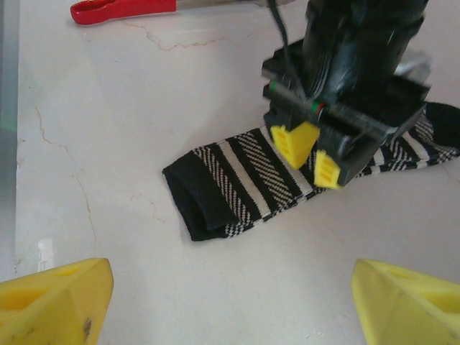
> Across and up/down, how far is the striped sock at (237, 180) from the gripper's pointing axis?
right 0.5 centimetres / down 4.5 centimetres
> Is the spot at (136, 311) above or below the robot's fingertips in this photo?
below
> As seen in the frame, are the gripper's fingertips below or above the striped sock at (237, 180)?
below
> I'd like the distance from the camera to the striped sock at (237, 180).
24.9 centimetres
